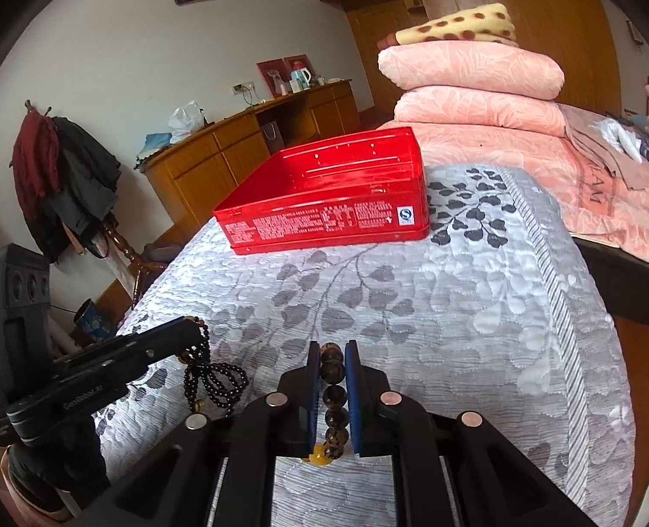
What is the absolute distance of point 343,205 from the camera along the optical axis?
252mm

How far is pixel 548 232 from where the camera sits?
203mm

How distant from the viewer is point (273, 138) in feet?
6.227

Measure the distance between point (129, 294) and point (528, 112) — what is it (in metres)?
2.213

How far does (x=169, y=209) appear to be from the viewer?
1680 mm

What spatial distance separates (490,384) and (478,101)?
34.66 inches

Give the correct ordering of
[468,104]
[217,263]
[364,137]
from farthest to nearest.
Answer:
[468,104] > [364,137] > [217,263]

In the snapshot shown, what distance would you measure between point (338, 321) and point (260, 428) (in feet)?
0.492

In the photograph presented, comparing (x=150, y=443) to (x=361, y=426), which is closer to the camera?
(x=361, y=426)

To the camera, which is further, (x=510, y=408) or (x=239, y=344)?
(x=239, y=344)

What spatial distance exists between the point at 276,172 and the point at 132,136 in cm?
176.3

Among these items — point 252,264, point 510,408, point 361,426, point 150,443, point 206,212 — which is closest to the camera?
point 361,426

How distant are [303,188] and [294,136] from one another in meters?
2.047

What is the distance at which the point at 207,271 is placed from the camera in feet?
1.101

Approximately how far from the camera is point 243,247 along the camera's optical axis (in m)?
0.325

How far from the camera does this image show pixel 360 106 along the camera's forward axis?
3.389m

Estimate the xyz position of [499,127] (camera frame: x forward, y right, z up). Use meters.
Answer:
(0.640, 0.567, 0.459)

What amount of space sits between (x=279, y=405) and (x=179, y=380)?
0.621 feet

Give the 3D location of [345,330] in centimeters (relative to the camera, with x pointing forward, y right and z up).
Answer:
(20.0, 1.6, -5.2)

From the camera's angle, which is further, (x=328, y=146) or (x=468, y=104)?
(x=468, y=104)

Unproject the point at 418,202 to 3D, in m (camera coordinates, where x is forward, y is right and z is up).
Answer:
(0.231, 0.087, 0.058)

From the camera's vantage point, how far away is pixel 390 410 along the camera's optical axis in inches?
2.76

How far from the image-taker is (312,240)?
28.8cm
